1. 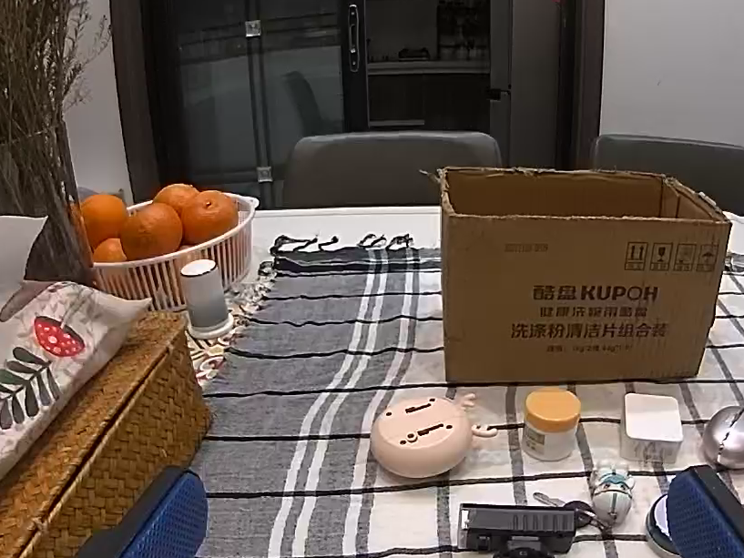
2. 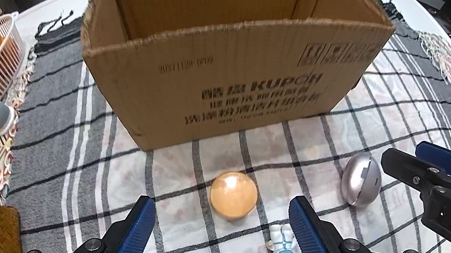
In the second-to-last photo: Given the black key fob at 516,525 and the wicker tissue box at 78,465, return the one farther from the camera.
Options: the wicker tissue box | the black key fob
the black key fob
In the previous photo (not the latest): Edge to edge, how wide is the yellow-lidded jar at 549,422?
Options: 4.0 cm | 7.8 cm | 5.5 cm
4.0 cm
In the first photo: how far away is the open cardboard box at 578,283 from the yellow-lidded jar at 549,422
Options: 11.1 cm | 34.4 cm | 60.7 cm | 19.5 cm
11.1 cm
